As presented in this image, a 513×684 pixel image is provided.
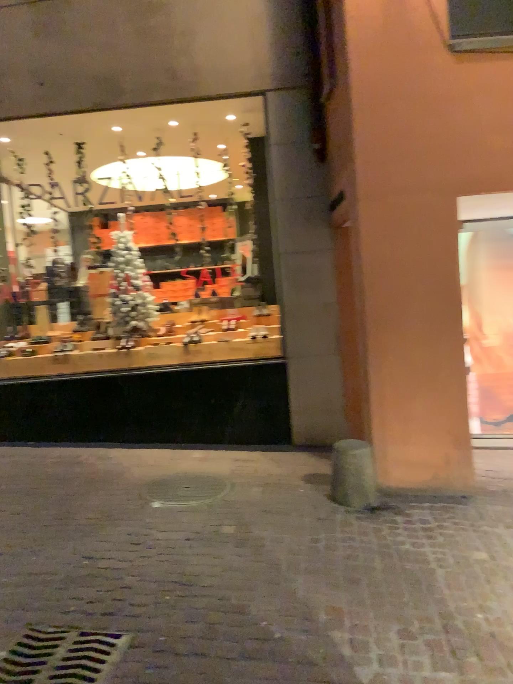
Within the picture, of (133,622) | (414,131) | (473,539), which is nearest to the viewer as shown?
(133,622)

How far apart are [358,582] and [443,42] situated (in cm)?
364

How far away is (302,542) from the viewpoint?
3.36m

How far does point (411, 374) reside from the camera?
13.7 ft

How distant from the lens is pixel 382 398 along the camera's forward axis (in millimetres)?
4230

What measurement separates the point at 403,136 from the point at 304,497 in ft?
8.90

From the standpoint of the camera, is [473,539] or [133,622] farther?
[473,539]

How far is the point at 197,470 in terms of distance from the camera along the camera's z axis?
4730mm

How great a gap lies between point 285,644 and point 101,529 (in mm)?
1577

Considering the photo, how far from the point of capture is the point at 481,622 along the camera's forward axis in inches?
101

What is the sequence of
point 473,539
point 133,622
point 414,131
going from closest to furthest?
point 133,622, point 473,539, point 414,131

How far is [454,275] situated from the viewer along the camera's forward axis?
4.14 metres

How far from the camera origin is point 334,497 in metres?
4.11

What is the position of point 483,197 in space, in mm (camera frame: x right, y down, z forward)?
(1651, -989, 4098)

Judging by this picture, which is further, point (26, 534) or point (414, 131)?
point (414, 131)

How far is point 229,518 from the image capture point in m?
3.72

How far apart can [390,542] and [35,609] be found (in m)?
1.97

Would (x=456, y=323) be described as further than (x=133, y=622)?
Yes

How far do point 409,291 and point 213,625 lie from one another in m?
2.64

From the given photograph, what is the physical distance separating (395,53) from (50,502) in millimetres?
4009

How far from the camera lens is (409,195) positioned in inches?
162

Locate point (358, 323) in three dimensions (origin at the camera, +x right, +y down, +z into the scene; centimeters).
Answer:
(77, -8, 425)

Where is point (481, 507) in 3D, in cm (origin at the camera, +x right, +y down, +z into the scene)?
(156, 119, 391)
